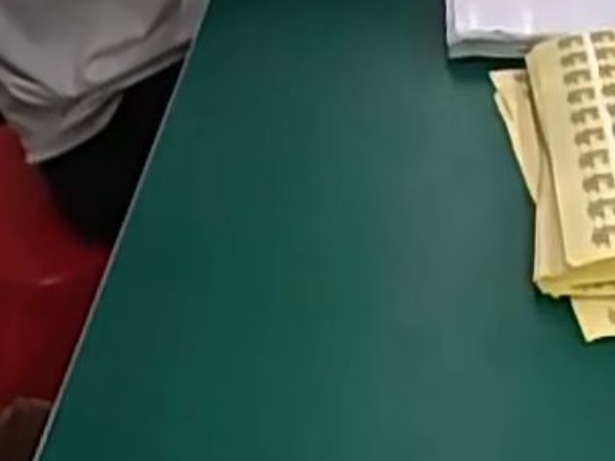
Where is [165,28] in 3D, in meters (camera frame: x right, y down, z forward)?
(-0.100, -0.145, 0.931)

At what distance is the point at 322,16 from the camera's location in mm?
846

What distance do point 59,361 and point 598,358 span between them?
65.1 centimetres

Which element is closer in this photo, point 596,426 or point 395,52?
point 596,426

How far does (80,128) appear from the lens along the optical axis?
97.4 centimetres

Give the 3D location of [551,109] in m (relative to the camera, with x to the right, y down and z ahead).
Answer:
(0.128, -0.064, 0.659)

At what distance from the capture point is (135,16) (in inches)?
35.26

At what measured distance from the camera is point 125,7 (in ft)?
2.972

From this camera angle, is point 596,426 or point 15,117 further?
point 15,117

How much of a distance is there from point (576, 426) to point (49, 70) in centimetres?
58.5

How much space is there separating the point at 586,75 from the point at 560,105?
36mm

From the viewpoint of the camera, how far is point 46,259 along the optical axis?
3.495 ft

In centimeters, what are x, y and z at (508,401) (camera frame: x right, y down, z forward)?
(8.4, 7.1, 52.3)

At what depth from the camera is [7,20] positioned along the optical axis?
0.999 metres

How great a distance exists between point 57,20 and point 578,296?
22.69 inches

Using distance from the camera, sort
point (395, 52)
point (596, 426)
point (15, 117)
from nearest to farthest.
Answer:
point (596, 426), point (395, 52), point (15, 117)

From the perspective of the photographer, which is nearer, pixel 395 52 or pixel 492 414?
pixel 492 414

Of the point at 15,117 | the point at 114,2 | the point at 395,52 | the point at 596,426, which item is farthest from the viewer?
the point at 15,117

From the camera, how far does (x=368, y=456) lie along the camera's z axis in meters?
0.578

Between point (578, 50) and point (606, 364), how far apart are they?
0.196 meters

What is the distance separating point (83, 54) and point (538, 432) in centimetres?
53.9

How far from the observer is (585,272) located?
0.498 m

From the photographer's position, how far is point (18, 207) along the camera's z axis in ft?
3.661
